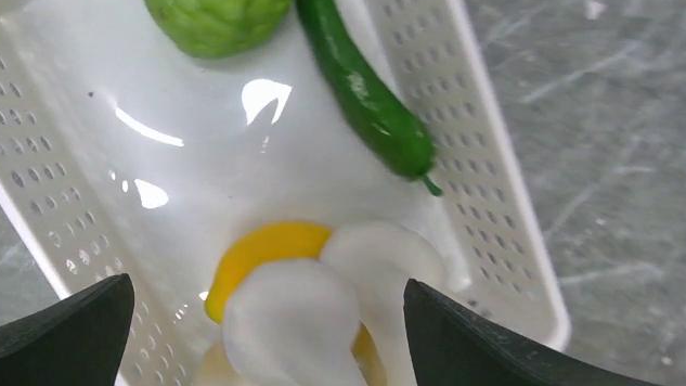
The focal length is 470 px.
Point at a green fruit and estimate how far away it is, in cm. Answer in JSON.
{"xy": [216, 9], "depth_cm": 20.0}
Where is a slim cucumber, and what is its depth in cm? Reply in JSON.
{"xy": [391, 130], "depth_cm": 25.3}
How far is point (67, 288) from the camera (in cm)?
20.3
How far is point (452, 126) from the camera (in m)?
0.24
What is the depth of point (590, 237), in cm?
31.8
